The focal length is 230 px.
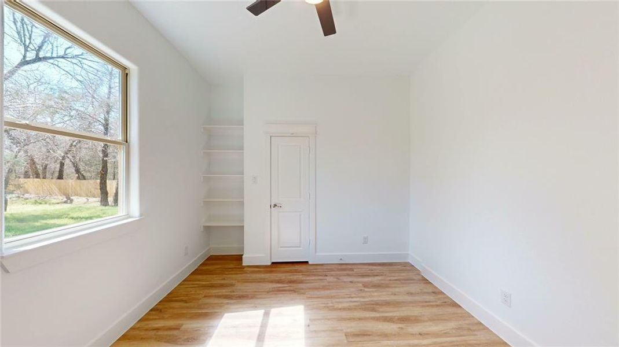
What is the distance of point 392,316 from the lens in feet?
7.15

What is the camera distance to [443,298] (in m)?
2.51

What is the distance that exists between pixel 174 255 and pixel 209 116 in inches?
87.4

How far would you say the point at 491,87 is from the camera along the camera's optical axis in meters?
2.03

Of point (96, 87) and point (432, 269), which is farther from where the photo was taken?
point (432, 269)

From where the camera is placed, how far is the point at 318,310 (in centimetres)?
229

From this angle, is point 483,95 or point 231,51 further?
point 231,51

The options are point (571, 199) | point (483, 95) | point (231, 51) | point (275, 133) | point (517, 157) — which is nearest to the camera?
point (571, 199)

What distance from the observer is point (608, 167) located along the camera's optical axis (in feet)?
4.17

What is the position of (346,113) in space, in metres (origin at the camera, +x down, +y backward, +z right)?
(-0.92, -3.53, 0.57)

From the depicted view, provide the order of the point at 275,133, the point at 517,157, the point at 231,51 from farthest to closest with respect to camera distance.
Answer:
the point at 275,133
the point at 231,51
the point at 517,157

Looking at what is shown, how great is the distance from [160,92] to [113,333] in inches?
88.8

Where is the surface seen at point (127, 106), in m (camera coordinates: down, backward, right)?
(-0.61, -2.10, -1.67)

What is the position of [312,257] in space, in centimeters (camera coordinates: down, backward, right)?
(127, -350, 5)

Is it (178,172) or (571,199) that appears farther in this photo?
(178,172)

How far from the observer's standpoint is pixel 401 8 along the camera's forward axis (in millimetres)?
2043

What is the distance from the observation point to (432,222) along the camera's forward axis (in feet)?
9.71

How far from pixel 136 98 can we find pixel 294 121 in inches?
76.2

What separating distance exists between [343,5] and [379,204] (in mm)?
2612

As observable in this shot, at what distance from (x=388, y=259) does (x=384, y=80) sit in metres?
2.76

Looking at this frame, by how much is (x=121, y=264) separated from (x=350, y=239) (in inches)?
108

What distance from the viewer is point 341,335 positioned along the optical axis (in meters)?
1.94

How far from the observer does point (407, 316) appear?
2.19 m
